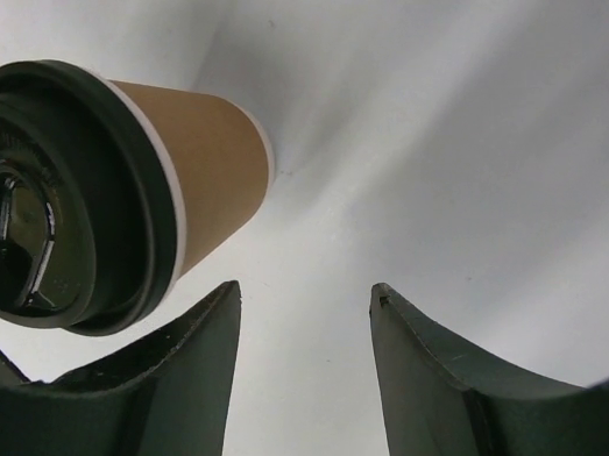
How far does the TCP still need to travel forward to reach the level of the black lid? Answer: Around 1.1 cm to go.
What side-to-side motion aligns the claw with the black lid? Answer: 7.1 cm left or so.
